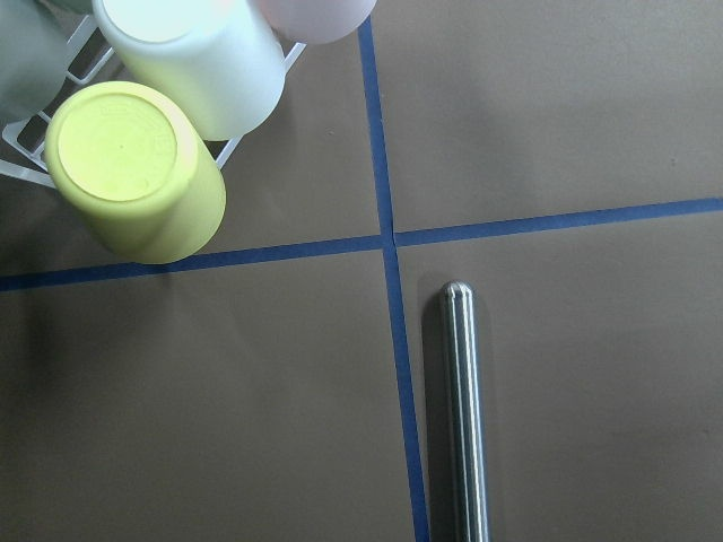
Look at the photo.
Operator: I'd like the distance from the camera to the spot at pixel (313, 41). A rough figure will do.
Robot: 29 cm or so.
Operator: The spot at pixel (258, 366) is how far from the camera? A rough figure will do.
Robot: About 36 cm from the camera.
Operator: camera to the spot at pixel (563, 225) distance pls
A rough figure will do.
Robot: It's 37 cm away.
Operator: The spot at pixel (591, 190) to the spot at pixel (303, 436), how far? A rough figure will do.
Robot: Roughly 26 cm in a straight line.
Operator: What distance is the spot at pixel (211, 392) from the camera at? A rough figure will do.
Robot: Its depth is about 36 cm.
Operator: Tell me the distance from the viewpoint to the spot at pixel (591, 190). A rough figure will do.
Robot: I'd say 37 cm.
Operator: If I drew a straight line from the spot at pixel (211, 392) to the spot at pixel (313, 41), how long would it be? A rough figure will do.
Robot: Best guess: 23 cm.
